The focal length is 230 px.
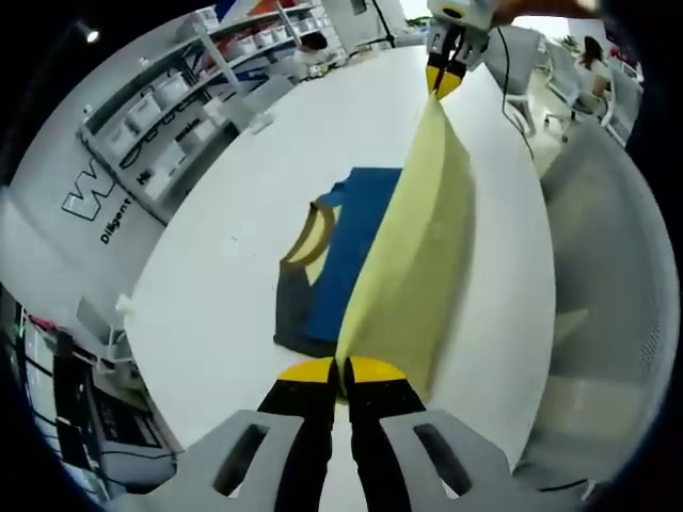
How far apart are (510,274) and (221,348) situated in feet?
1.510

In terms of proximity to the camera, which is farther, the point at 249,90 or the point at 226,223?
the point at 249,90

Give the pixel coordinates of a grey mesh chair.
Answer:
(608, 277)

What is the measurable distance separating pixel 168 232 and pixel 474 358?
102.3cm

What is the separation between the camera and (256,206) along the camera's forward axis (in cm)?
50.3

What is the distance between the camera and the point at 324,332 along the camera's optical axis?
27.4cm

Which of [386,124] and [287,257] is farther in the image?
[386,124]

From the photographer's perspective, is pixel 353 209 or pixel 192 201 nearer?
pixel 353 209

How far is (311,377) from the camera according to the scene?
86 millimetres

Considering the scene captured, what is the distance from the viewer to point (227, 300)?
380 mm

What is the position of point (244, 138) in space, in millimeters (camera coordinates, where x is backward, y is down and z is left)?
(-889, -552, 475)

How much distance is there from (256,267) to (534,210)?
48.5 centimetres

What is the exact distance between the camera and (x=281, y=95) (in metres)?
1.224

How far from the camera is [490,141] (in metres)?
0.358

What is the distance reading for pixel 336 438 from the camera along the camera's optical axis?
20.5 centimetres

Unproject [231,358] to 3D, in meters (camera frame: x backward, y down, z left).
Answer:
(-0.312, 0.171, 0.189)

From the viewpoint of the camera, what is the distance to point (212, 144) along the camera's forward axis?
214.3cm

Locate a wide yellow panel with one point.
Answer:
(416,245)

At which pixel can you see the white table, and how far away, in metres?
(235, 213), 0.526 metres

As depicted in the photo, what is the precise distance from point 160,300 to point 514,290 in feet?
2.626
